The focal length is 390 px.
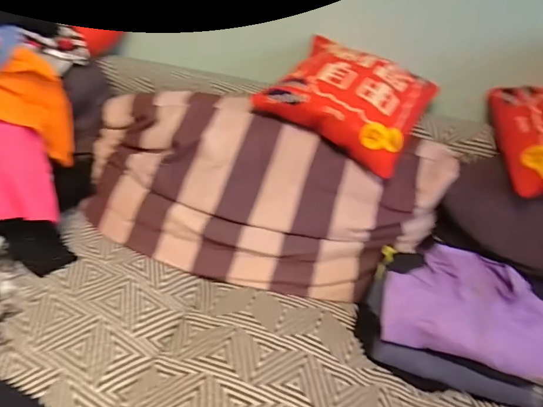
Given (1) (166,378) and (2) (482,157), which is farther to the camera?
(2) (482,157)

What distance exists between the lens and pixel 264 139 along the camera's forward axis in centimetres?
88.0

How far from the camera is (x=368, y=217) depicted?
0.857 m

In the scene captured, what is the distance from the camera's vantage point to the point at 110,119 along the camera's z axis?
99.6cm

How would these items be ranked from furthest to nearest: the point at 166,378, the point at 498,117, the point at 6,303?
the point at 498,117 → the point at 6,303 → the point at 166,378

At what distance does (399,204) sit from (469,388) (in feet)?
1.267

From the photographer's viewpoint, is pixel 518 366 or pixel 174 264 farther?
pixel 174 264

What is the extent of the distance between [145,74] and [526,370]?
1.150 meters

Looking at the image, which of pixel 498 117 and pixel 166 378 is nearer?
pixel 166 378

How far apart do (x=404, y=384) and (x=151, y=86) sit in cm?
98.2

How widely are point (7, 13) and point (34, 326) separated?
0.661 m

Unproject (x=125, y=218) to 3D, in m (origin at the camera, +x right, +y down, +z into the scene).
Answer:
(-0.347, 0.036, 0.925)

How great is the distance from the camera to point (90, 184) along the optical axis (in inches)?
40.05

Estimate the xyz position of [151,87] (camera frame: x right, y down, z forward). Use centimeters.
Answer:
(-34.6, -33.3, 112.3)

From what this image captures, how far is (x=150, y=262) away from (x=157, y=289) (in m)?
0.075

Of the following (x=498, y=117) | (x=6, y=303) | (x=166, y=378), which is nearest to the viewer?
(x=166, y=378)

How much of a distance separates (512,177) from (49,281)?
97.7 cm

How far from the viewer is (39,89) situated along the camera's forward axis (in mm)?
869

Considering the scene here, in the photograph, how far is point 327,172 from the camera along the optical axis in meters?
0.857

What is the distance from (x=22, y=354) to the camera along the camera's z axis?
686 millimetres

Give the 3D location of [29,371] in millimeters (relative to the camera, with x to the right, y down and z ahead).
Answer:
(-411, 285, 662)

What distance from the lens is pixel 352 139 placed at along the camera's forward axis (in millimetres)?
815

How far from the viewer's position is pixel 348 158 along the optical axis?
0.844 m
